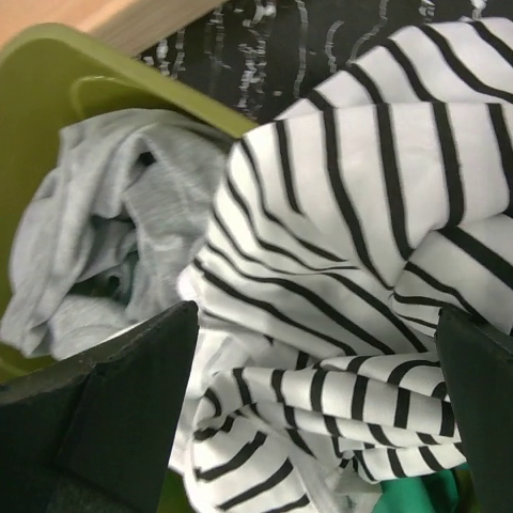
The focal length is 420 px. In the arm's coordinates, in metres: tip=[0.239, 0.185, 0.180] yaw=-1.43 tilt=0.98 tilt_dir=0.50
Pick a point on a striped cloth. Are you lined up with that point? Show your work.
Striped cloth: at (444, 173)
Where the gripper would land if it went straight down: (355, 306)
Gap right in the image ≈ 0.048 m
Gap up in the image ≈ 0.045 m
Image right, in the arm's axes = (cos(yaw), sin(yaw)) = (cos(-1.43), sin(-1.43)) = (0.140, -0.990)
Image up, in the arm's axes = (-sin(yaw), cos(yaw)) = (0.990, 0.140)
Move = gap right × image right + gap up × image up = 0.048 × (0.140, -0.990) + 0.045 × (0.990, 0.140) = (0.051, -0.041) m
Goal = tip + move = (0.239, 0.185) + (0.051, -0.041) = (0.290, 0.144) m
Length of the move = √(0.051² + (-0.041)²) = 0.065 m
Lined up (within 0.02 m)? 0.065 ≥ 0.02, so no
